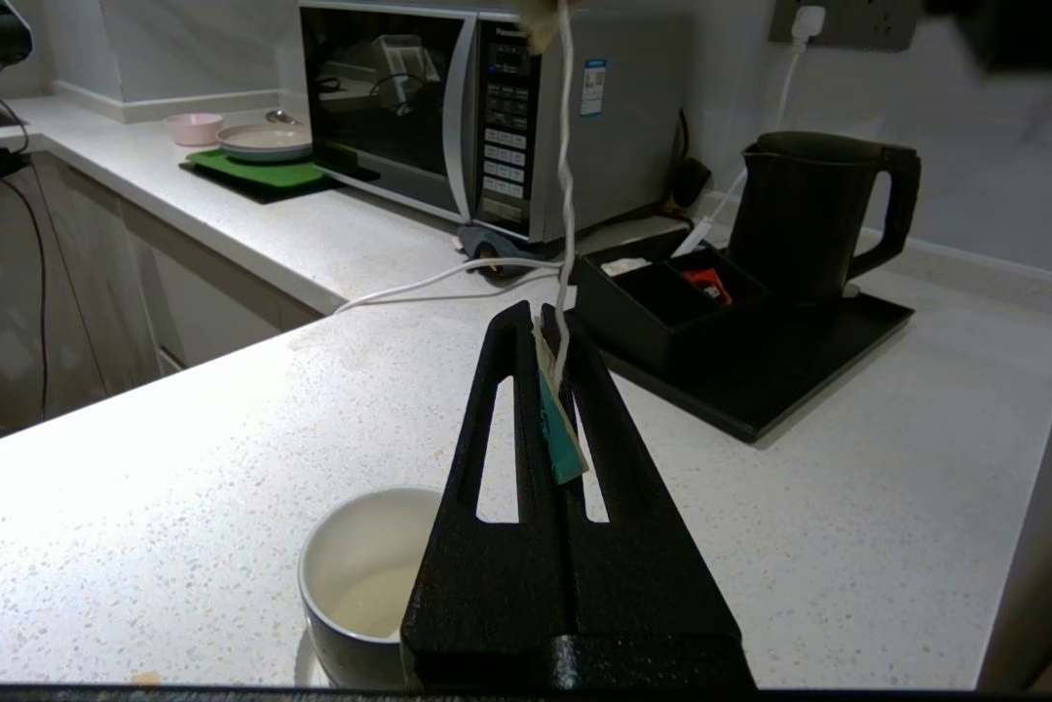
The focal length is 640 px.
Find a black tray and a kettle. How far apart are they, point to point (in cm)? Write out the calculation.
Black tray: pixel (764, 375), depth ≈ 57.6 cm
Kettle: pixel (807, 220), depth ≈ 61.6 cm
Difference in the image plane ≈ 16.0 cm
Depth difference = 61.6 - 57.6 = 4.0 cm
Straight-line distance = √(difference in the image plane² + depth difference²) = √(16.0² + 4.0²) = 16.5 cm
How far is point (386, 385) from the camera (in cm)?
57.4
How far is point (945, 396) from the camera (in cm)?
57.0
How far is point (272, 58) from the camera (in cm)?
147.8
